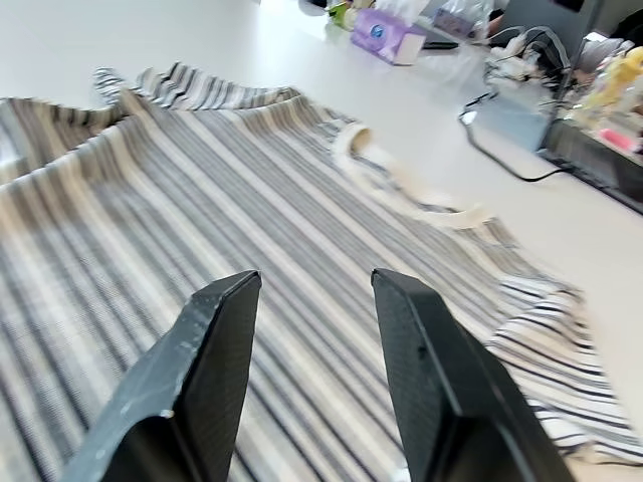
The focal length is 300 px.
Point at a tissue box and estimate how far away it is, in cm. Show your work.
Pixel: (380, 32)
Opposite edges: (355, 23), (418, 51)
Size in pixels = √((418 − 355)² + (51 − 23)²) = 69 px
Real size ≈ 13.7 cm
Depth = focal length × real size / size in pixels = 300 × 13.7 / 69 = 59.6 cm
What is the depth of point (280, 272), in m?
0.192
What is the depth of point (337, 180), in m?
0.273
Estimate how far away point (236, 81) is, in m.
0.332
